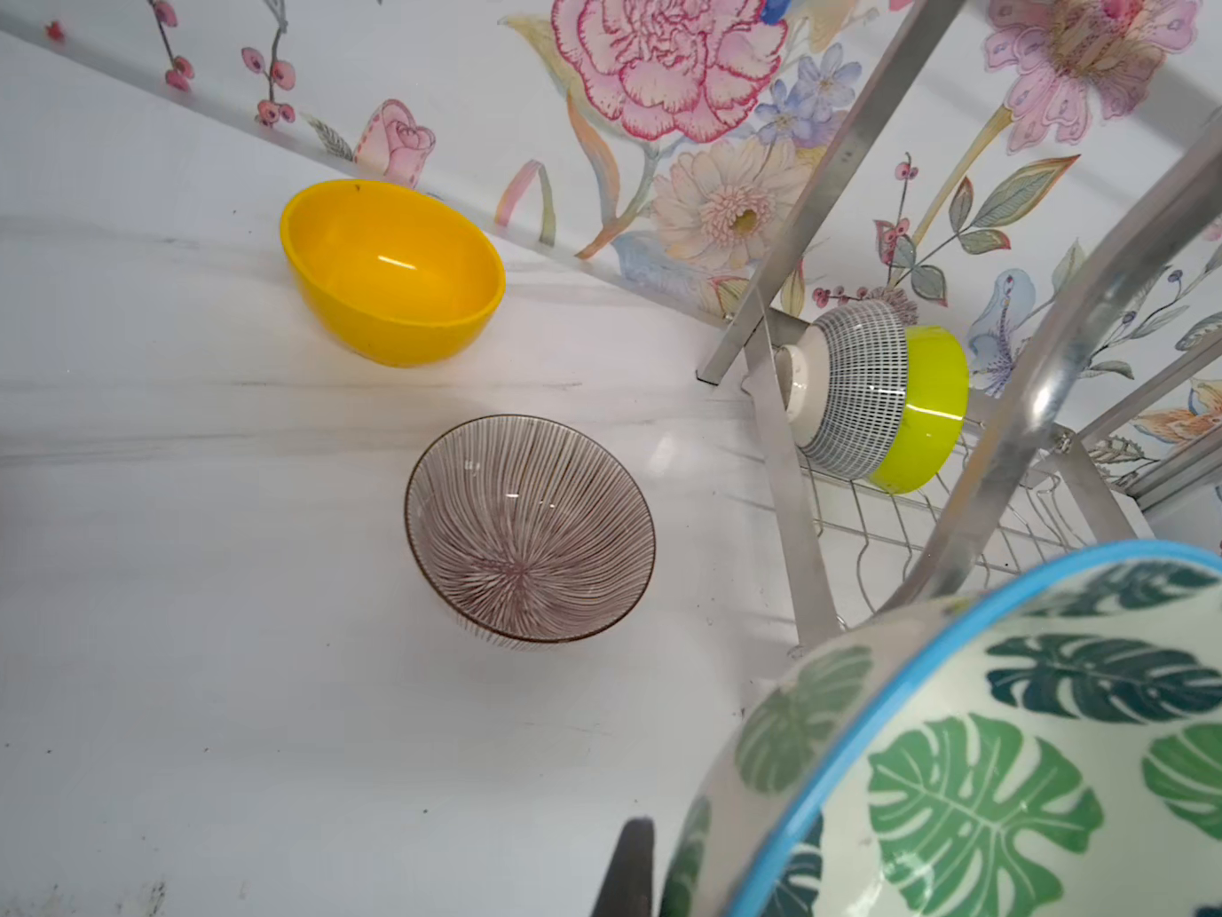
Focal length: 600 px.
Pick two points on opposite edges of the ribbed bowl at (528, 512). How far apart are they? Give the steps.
Physical size ~ 10.5 cm
Edge pixels: (530, 416), (530, 644)
Size in pixels = 644 - 416 = 228 px
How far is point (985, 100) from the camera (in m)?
0.46
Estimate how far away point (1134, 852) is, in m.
0.11
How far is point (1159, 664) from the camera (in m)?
0.10
